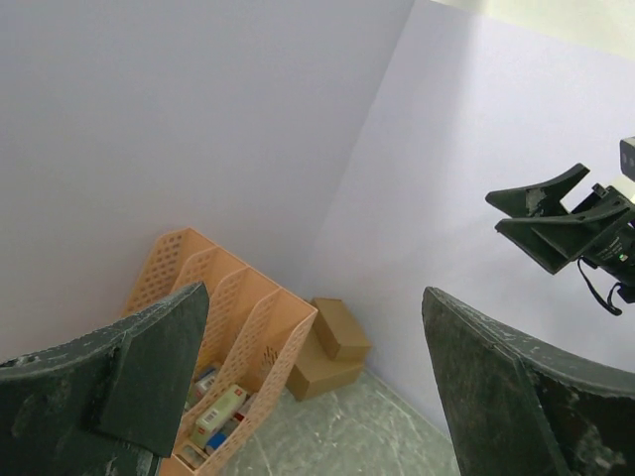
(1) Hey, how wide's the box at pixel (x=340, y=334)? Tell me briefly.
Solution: 10.7 cm
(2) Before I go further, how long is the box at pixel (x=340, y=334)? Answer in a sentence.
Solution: That's around 17.9 cm.
